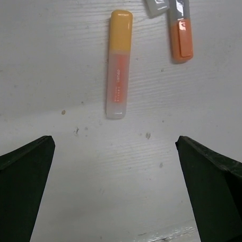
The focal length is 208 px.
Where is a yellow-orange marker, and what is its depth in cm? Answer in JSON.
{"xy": [118, 65], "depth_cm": 23.1}
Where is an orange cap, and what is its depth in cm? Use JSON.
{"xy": [180, 24], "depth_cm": 23.5}
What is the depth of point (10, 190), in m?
0.09
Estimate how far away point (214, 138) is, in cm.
28.5
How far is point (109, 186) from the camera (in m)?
0.27
